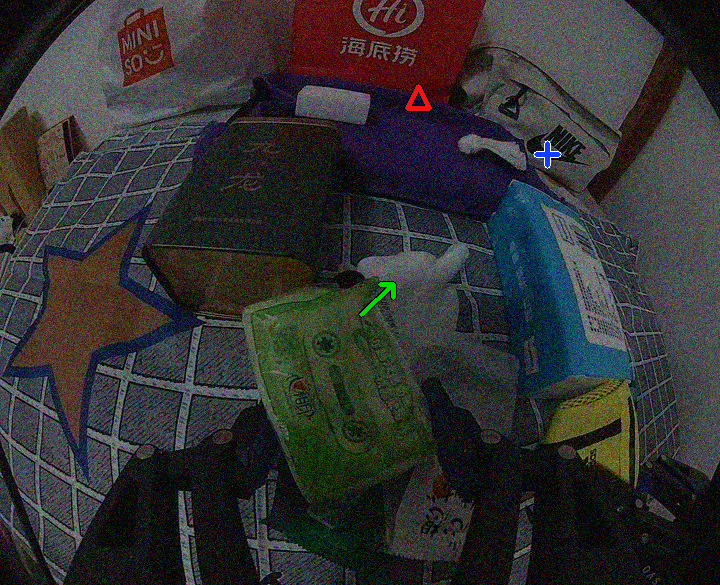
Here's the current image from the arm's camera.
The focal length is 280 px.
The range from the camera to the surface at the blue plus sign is 30.5 centimeters.
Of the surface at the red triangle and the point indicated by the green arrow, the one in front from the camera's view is the point indicated by the green arrow.
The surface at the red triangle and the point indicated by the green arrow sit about 31.2 centimeters from each other.
